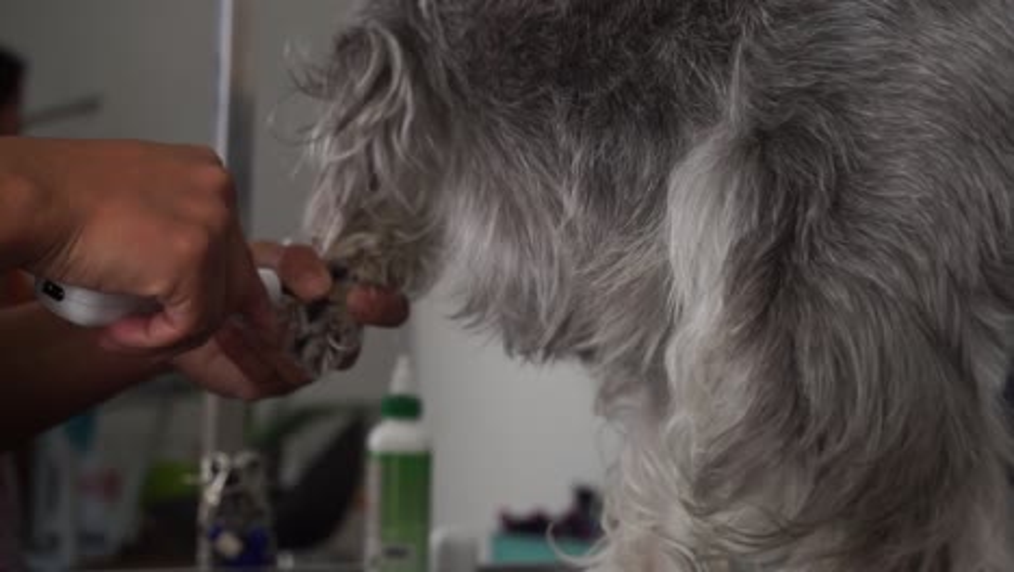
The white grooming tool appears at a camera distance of 1.3 m.
